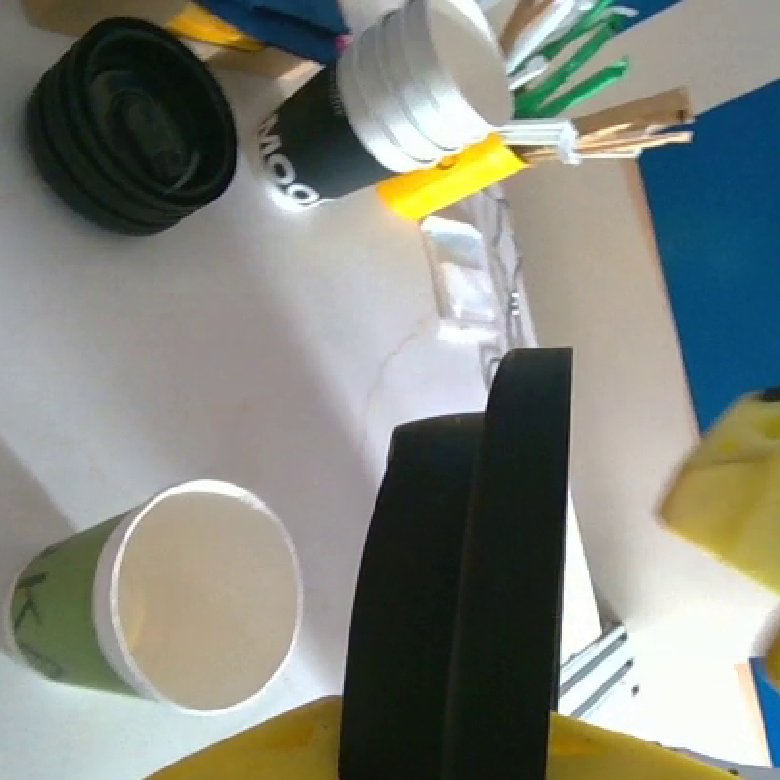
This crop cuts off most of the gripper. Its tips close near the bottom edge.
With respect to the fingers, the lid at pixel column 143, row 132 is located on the left.
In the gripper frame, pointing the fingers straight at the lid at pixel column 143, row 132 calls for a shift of 0.15 metres left and 0.06 metres up.
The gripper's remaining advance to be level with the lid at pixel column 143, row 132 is 0.34 metres.
